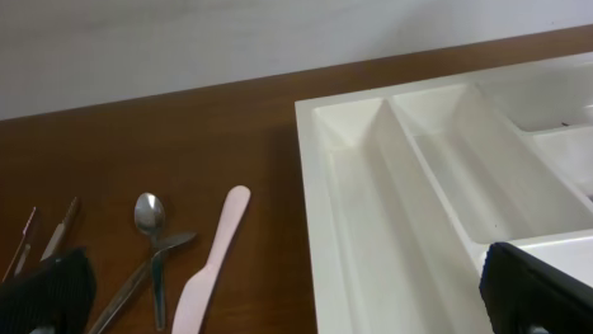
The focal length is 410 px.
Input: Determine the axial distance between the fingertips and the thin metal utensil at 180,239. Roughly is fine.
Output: 20 cm.
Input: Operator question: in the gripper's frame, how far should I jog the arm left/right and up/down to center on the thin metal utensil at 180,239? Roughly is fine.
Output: 9 cm to the left, then 17 cm down.
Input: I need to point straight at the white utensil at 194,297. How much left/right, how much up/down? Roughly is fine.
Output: 7 cm to the left, then 17 cm down.
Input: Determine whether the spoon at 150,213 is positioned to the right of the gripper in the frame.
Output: Nope.
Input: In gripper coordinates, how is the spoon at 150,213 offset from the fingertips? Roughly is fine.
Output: 12 cm to the left, then 16 cm down, then 22 cm forward.
